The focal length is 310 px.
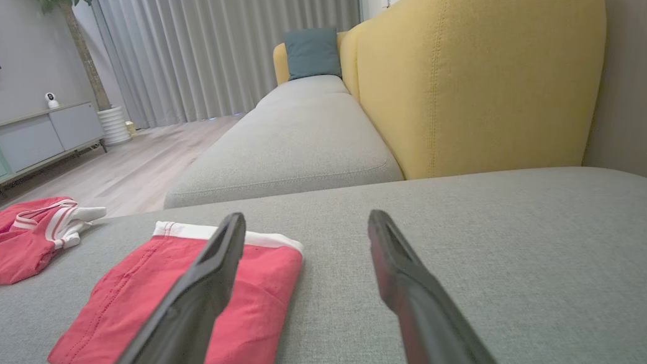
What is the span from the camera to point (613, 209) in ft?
1.107

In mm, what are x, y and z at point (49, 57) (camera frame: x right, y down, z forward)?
(-2611, -1199, 2722)

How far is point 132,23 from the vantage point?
3496mm

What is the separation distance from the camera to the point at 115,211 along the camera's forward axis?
4.910 feet

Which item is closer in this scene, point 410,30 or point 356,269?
point 356,269

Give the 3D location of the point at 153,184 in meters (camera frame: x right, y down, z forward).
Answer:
(-1.041, 0.012, 1.802)

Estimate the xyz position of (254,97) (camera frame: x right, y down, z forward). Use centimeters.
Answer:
(-87.0, -105.8, 382.0)

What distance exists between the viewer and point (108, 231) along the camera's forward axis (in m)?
0.444

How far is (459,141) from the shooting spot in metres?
0.572

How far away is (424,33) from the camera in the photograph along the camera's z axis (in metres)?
0.552

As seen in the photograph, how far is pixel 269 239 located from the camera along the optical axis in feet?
0.940

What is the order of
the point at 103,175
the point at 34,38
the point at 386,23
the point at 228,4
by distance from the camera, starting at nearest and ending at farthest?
the point at 386,23
the point at 103,175
the point at 34,38
the point at 228,4

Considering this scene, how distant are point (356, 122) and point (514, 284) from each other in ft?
2.535

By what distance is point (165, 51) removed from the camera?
3.613 m

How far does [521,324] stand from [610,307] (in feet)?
0.225

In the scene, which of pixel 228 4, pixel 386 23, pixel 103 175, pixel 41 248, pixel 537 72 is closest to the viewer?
pixel 41 248

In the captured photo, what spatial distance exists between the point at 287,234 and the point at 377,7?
2.641m

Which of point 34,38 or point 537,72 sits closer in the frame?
point 537,72

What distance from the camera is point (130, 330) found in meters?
0.197

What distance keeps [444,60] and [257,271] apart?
0.469 m

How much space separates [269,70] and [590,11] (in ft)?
11.694

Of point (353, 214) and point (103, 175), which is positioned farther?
point (103, 175)

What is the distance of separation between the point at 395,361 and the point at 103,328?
203 millimetres
